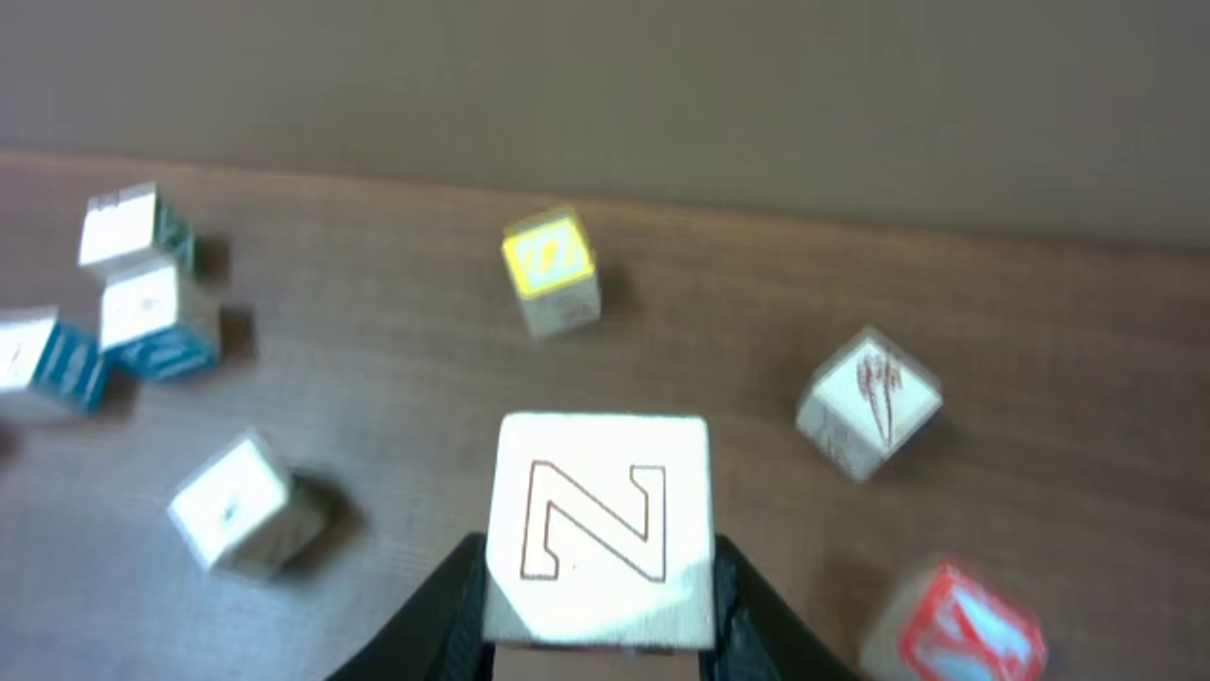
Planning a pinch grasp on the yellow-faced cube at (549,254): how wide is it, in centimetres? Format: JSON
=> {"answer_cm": 3}
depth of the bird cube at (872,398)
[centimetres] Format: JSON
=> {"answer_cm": 20}
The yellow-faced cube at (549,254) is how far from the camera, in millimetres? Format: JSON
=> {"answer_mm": 233}
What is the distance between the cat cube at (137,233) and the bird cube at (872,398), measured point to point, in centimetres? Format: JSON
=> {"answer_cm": 30}
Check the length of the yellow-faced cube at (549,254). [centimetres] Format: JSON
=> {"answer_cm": 5}
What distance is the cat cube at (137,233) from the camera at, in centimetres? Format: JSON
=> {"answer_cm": 26}
